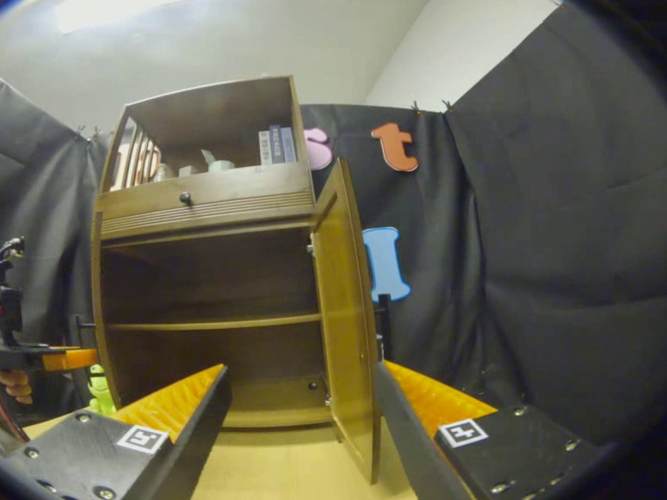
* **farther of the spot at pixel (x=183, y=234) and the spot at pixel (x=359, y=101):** the spot at pixel (x=359, y=101)
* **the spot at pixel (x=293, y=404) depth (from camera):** 654 millimetres
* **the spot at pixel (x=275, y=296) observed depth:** 890 millimetres
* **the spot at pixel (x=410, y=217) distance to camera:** 1142 millimetres
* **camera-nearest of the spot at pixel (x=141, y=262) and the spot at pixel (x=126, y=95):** the spot at pixel (x=141, y=262)
